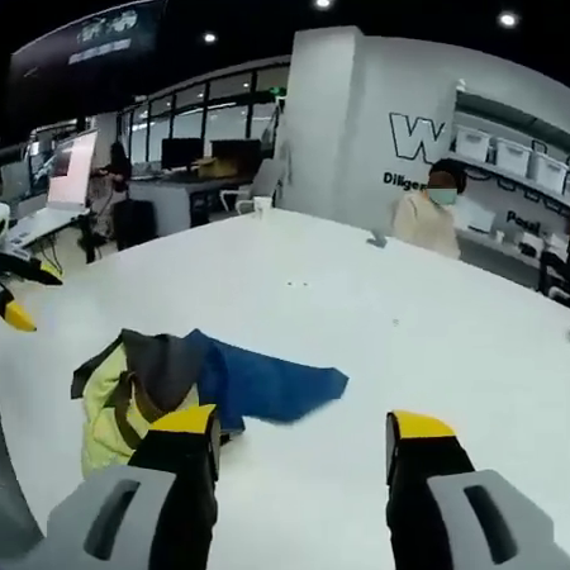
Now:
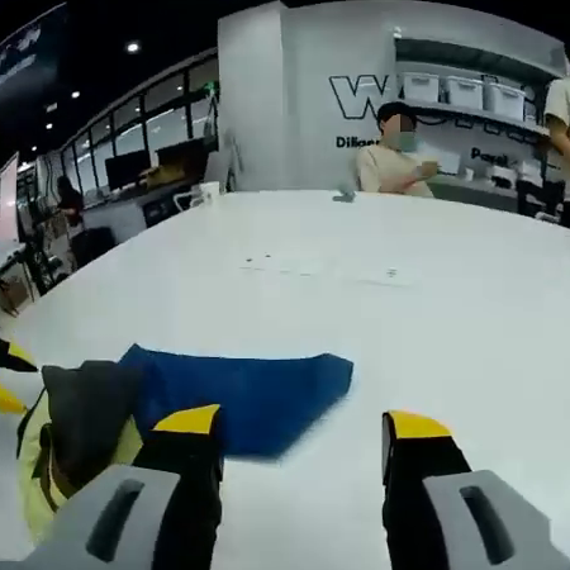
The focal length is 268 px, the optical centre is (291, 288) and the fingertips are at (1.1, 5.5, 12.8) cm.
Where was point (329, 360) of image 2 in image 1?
[334, 372]
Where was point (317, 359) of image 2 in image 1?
[325, 369]
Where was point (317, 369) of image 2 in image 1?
[324, 376]
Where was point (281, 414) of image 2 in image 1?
[295, 398]
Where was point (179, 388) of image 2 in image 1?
[232, 369]
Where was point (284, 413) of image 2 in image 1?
[297, 397]
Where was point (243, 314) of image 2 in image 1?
[278, 323]
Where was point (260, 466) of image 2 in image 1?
[274, 428]
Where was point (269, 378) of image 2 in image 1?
[291, 374]
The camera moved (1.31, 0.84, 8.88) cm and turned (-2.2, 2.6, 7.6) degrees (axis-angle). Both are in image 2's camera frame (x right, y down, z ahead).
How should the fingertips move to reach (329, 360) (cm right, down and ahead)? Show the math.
Same point in image 1: (334, 372)
Lens distortion: too large to triangulate
Depth: about 26.6 cm
Right of the camera: about 3.9 cm
Down from the camera: about 7.4 cm
Offset = (right, down, depth) - fingertips = (3.9, 7.4, 26.6) - (1.1, 5.5, 12.8) = (2.8, 1.9, 13.8) cm
Would closing now pinch that exact spot? no
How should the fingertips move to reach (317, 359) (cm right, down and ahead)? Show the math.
Same point in image 1: (325, 369)
Lens distortion: too large to triangulate
Depth: about 27.2 cm
Right of the camera: about 2.6 cm
Down from the camera: about 7.4 cm
Offset = (right, down, depth) - fingertips = (2.6, 7.4, 27.2) - (1.1, 5.5, 12.8) = (1.5, 1.9, 14.4) cm
Would closing now pinch that exact spot? no
